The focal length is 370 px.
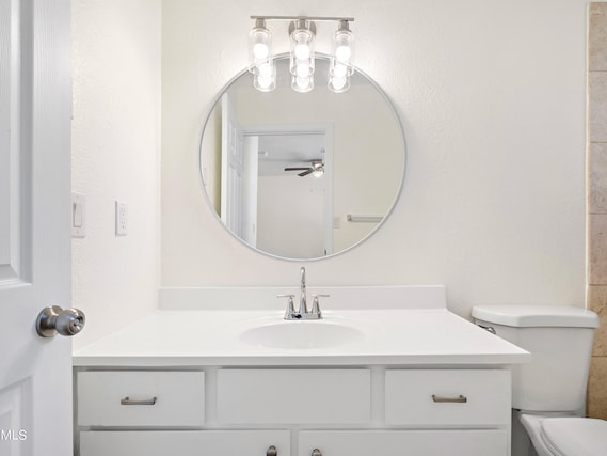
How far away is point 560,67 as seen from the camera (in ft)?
5.02

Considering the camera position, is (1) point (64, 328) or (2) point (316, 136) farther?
(2) point (316, 136)

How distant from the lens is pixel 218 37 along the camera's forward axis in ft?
4.89

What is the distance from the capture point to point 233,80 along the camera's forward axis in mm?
1484

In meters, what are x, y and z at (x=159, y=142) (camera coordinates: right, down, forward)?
(-0.59, -0.35, 1.48)

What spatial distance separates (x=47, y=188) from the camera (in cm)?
64

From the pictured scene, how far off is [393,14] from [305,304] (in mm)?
1228

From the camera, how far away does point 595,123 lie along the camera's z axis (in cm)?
151

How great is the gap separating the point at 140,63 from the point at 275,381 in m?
1.16

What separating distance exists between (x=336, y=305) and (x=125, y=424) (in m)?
0.82

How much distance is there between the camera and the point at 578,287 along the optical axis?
1523 mm

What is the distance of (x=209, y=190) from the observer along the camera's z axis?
149cm

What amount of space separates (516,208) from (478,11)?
0.82 metres

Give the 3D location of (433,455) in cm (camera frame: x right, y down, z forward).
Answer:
(33, 58, 95)

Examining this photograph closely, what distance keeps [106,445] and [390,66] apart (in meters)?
1.61

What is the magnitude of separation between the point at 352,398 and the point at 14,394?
2.36 feet

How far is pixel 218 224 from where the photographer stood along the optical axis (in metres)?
1.49

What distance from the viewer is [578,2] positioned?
1.53 m

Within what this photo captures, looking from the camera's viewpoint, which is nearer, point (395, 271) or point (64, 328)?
point (64, 328)

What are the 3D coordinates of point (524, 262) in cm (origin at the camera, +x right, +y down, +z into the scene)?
(90, 14, 152)
